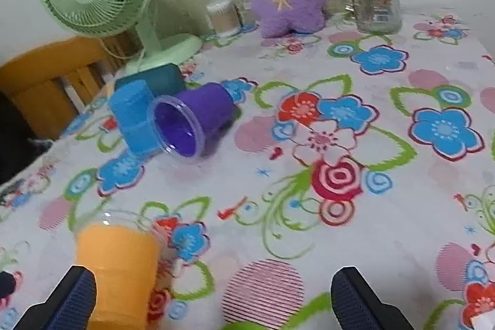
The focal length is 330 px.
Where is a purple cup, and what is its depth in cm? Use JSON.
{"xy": [189, 119], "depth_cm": 32.5}
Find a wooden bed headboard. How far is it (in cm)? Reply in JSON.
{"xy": [36, 78], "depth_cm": 89.1}
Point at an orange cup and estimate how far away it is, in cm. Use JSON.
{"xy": [120, 246], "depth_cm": 23.0}
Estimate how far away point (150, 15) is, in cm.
60.4
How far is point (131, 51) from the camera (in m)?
0.766
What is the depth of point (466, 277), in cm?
17.2
